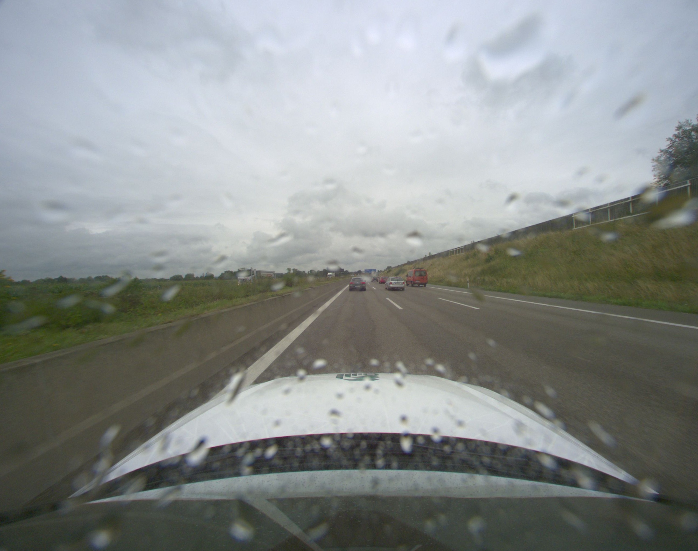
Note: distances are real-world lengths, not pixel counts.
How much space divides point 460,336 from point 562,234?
32.1 meters

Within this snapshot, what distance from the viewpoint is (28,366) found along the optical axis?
195cm

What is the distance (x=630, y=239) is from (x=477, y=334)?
2291 centimetres

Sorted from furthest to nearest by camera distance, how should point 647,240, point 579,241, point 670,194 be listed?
point 579,241, point 670,194, point 647,240

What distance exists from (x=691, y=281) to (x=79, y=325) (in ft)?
76.9

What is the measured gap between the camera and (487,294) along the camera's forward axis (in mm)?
19781

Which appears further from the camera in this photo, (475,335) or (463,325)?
(463,325)

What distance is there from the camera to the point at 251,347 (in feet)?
18.3

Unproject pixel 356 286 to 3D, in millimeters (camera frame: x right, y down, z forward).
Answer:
(217, 1157, 25263)

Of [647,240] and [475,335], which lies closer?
[475,335]

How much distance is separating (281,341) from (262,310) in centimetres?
99

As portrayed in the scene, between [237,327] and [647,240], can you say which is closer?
[237,327]

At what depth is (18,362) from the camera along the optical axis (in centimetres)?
200

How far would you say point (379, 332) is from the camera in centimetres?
714

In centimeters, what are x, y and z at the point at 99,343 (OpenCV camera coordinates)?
(-243, 65, 249)

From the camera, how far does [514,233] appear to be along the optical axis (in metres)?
42.1

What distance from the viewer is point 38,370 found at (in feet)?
6.60

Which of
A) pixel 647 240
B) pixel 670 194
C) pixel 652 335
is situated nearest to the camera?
pixel 652 335

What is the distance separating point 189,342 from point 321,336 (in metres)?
3.37

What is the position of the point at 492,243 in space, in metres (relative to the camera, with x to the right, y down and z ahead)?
(26.18, -5.68, 49.51)

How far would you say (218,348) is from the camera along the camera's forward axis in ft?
14.5

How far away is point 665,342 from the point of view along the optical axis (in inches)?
226

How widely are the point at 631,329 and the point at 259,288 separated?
12458 mm
